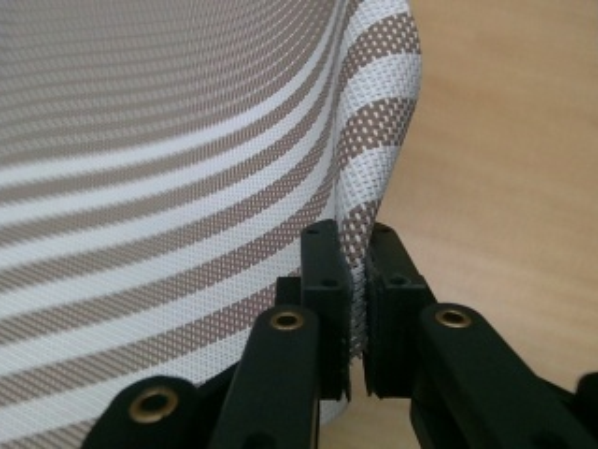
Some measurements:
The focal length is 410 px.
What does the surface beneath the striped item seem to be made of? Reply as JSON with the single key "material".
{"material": "wood"}

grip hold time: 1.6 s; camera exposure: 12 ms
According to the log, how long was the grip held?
1.6 s

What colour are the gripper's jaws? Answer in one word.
Black

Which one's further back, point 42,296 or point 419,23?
point 419,23

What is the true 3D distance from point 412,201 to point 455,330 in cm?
14.7 centimetres

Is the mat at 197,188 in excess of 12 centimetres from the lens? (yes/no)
yes

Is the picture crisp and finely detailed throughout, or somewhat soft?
The picture is somewhat soft rather than crisp throughout.

